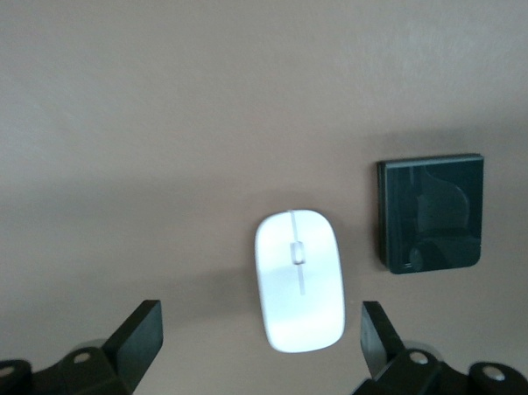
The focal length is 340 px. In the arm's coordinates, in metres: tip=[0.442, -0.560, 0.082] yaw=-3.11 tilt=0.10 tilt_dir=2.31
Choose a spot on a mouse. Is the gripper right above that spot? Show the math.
Mouse: at (296, 249)
Going straight down, the gripper lands at: (261, 266)
Gap right in the image ≈ 0.024 m
Gap up in the image ≈ 0.011 m
Image right, in the arm's axes = (cos(yaw), sin(yaw)) = (cos(-3.11), sin(-3.11)) = (-1.000, -0.032)
Image up, in the arm's axes = (-sin(yaw), cos(yaw)) = (0.032, -1.000)
Move = gap right · image right + gap up · image up = 0.024 · (-1.000, -0.032) + 0.011 · (0.032, -1.000) = (-0.024, -0.012) m
Goal = tip + move = (0.442, -0.560) + (-0.024, -0.012) = (0.418, -0.572) m
Distance to move = √((-0.024)² + (-0.012)²) = 0.027 m
Lined up (within 0.02 m)? 0.027 ≥ 0.02, so no
